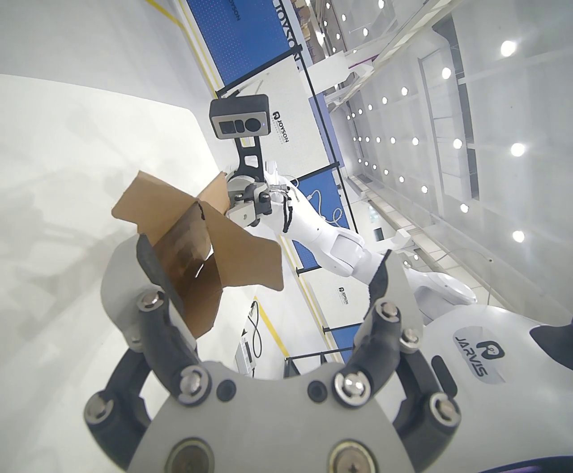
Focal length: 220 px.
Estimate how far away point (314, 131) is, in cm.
261.3
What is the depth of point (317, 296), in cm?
354.4
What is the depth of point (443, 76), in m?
3.689
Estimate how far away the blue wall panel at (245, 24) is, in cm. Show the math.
Real size: about 88.8 cm
Opposite edges: (205, 43), (276, 11)
Apparent size = sqrt((276 - 205)^2 + (43 - 11)^2) = 78 px
Distance = focal length * real size / apparent size = 220 * 88.8 / 78 = 250.5 cm
